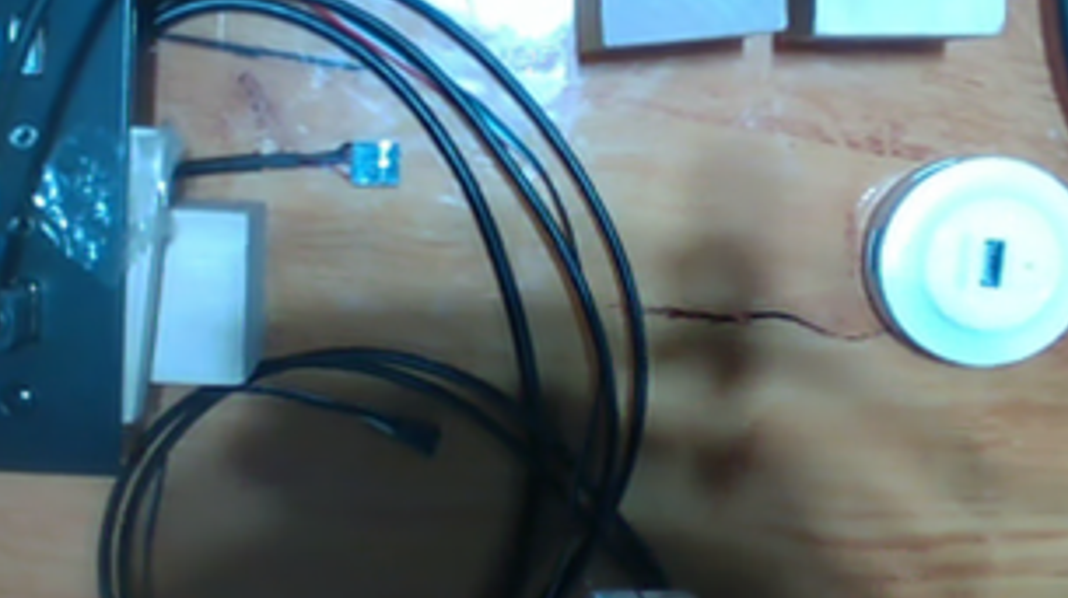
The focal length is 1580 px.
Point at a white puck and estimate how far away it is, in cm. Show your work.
Location: (975, 243)
Edge pixels: (980, 159), (980, 365)
Size in the image = 365 - 159 = 206 px
True size: about 5.9 cm
Depth = focal length * true size / size in the image = 1580 * 5.9 / 206 = 45.3 cm
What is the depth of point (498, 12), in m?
0.47
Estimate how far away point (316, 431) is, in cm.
48.2
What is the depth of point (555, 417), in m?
0.48
